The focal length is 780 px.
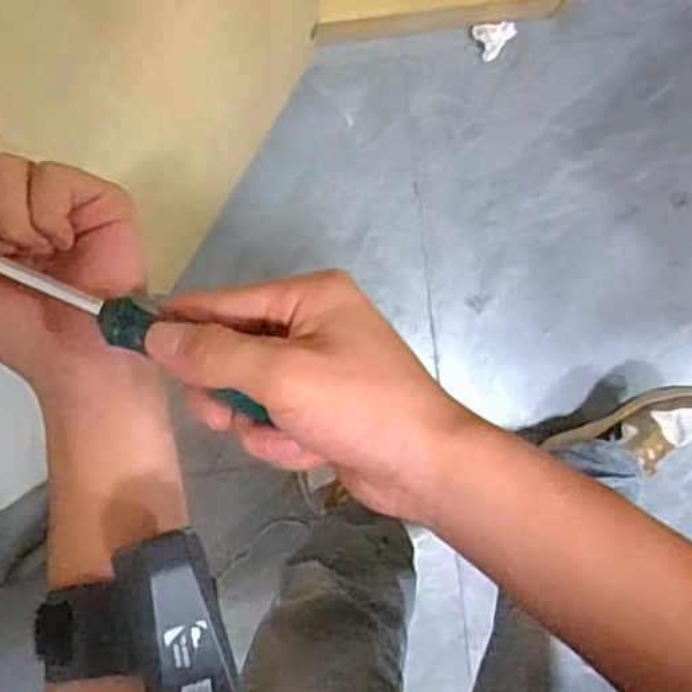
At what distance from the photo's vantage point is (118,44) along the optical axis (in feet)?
1.45

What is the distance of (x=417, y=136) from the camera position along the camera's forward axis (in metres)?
1.18

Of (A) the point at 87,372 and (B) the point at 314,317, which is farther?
(A) the point at 87,372

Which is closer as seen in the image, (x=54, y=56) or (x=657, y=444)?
(x=54, y=56)

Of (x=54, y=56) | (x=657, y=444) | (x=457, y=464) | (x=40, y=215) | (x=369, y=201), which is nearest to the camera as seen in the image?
(x=457, y=464)

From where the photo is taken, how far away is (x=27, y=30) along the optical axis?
342mm

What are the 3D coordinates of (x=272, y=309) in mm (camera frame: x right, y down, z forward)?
(-29, -14, 305)

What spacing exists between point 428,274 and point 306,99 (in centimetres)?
32.1

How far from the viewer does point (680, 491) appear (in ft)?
4.09

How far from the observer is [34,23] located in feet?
1.13

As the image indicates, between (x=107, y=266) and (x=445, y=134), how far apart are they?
0.92m

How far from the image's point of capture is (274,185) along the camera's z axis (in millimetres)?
1172

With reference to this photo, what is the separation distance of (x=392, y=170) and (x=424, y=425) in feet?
3.15

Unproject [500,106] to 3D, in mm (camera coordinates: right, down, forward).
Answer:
(235, -364, 1191)

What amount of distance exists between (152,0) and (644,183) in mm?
939

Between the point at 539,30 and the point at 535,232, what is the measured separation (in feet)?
0.99

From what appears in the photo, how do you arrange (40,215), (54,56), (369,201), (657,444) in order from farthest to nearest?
(369,201), (657,444), (54,56), (40,215)

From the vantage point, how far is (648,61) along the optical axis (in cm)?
119.2

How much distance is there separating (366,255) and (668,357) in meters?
0.49

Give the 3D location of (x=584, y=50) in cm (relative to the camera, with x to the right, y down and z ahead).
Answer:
(36.0, -44.7, 118.8)

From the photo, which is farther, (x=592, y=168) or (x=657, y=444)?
(x=592, y=168)

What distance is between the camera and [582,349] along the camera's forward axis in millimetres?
1228

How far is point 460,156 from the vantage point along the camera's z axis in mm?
1187
